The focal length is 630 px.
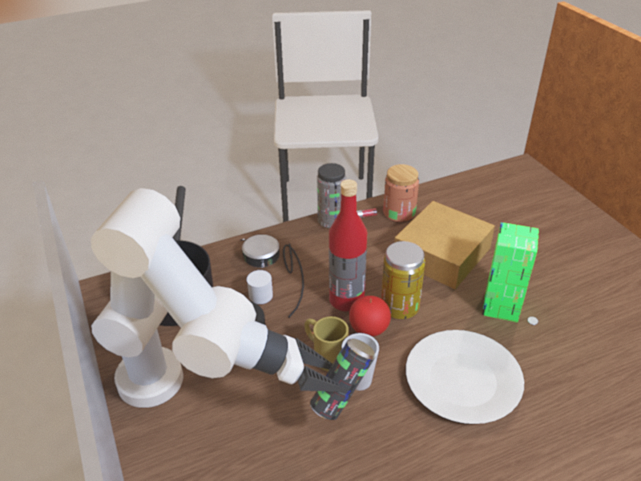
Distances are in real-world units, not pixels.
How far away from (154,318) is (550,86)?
3.872 feet

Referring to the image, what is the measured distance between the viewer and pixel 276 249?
4.757 ft

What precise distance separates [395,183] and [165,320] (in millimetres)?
615

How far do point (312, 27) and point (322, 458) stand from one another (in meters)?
2.085

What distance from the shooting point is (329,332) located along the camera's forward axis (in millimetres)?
1242

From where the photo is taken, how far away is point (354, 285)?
129.8 cm

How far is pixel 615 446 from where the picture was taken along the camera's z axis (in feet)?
3.571

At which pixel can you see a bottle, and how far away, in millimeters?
[347,252], 1236 millimeters

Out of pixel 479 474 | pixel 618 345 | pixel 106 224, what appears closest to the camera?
pixel 106 224

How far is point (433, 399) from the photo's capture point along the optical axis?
3.787 ft

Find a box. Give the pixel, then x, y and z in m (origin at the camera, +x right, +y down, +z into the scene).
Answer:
(448, 242), at (0.283, 0.004, 1.403)

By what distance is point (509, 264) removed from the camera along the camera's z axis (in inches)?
48.27

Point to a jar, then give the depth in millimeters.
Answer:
[403, 279], 1243 millimeters

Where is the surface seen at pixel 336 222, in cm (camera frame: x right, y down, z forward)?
(3.0, -3.5, 122.8)

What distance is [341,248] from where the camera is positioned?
1234 mm

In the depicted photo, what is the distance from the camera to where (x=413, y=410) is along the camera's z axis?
1.151 metres

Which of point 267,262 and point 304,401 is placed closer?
point 304,401

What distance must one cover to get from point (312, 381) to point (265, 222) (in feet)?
6.683

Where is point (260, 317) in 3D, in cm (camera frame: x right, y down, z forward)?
(-12.3, 15.7, 130.1)

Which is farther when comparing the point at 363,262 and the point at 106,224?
the point at 363,262
